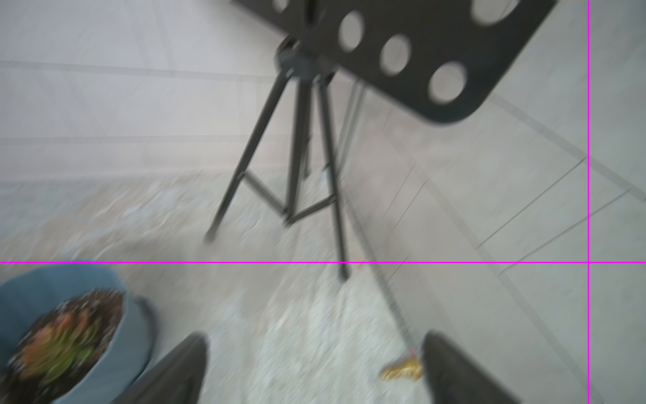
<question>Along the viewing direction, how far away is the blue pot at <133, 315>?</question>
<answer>249 mm.</answer>
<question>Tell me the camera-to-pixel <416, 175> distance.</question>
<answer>Roughly 387 mm from the viewpoint.</answer>
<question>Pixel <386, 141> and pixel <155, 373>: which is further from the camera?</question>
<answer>Pixel <386, 141>.</answer>
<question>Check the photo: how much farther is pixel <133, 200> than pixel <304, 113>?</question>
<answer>156 mm, approximately.</answer>
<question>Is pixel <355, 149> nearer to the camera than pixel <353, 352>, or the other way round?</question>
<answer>Pixel <353, 352> is closer.</answer>
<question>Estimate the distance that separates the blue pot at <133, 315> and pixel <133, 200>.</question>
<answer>Around 304 mm, point to point.</answer>
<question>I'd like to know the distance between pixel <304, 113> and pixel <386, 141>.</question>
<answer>211 mm or so.</answer>
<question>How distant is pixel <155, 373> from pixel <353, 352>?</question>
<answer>Approximately 339 mm.</answer>
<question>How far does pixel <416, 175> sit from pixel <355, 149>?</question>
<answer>Straight line: 205 mm.</answer>
